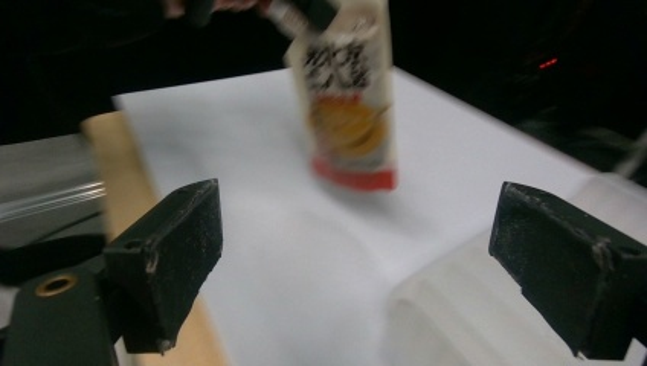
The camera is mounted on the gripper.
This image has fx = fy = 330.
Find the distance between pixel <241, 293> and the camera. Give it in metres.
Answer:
0.269 meters
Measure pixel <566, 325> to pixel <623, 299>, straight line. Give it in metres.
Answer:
0.013 meters
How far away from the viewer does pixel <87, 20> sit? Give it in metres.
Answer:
0.286 meters
